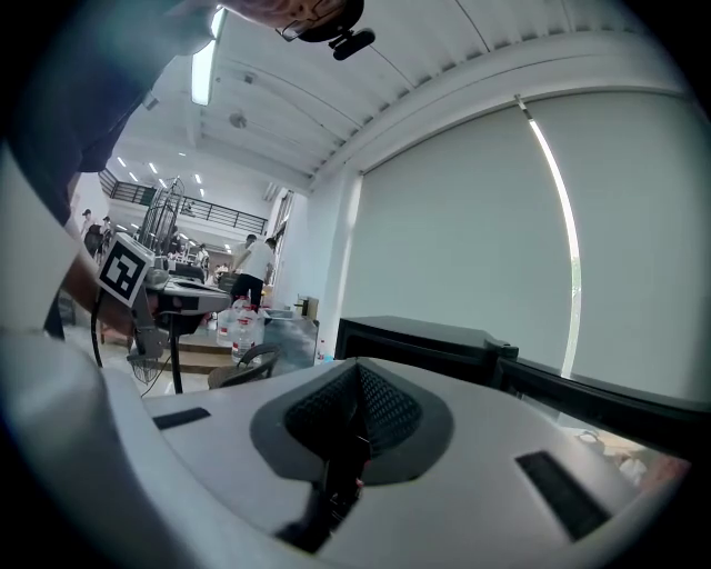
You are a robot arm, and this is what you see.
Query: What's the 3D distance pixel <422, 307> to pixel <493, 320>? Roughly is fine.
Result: Roughly 0.47 meters
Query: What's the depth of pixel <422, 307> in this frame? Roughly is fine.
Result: Roughly 1.13 meters
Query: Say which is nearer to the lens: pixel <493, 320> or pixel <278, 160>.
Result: Pixel <493, 320>
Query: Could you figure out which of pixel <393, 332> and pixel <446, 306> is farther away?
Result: Pixel <446, 306>
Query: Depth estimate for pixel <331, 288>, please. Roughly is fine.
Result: Roughly 1.81 meters
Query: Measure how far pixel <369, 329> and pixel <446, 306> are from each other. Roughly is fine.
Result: Roughly 0.81 meters
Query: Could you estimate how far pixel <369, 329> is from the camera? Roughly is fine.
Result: Roughly 0.41 meters
